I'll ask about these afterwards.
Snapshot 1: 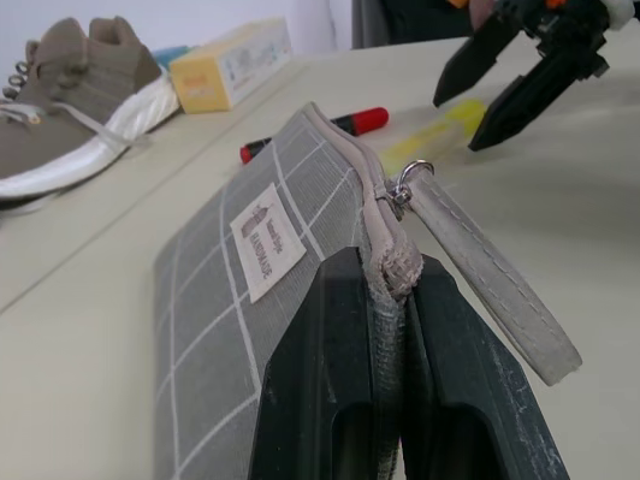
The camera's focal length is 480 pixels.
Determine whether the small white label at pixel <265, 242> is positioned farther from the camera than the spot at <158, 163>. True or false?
False.
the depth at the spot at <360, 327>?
Depth: 2.6 inches.
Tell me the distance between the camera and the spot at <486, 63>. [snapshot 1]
The camera is 12.0 inches from the spot at <486, 63>.
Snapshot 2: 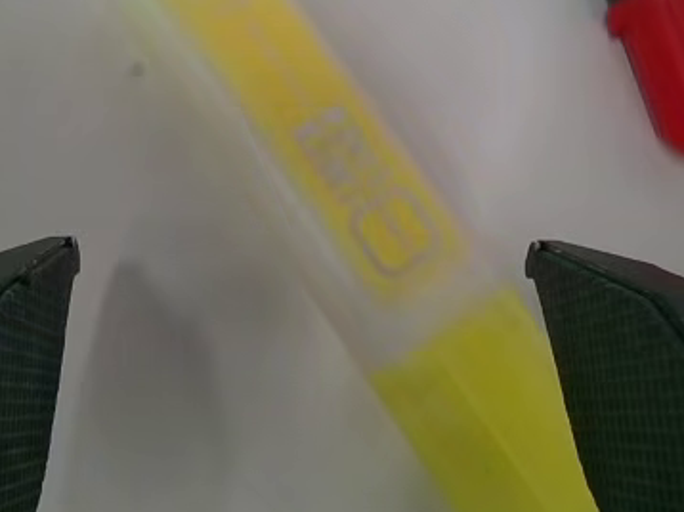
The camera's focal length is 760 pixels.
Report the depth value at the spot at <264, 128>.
Roughly 4.4 inches.
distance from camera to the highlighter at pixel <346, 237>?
Somewhere near 4.5 inches.
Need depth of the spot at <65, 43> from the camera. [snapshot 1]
Estimated at 16.1 inches.
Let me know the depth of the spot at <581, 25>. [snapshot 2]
Its depth is about 5.9 inches.
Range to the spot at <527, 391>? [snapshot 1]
I'd estimate 2.5 inches.
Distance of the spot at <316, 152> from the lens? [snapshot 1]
Estimated at 7.0 inches.
